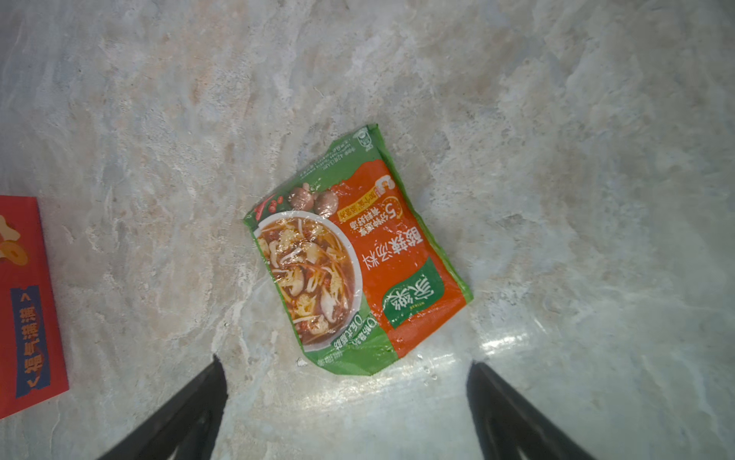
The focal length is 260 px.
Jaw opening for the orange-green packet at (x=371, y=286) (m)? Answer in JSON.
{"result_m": 0.120}
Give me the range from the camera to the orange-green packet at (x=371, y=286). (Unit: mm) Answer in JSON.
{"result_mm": 177}
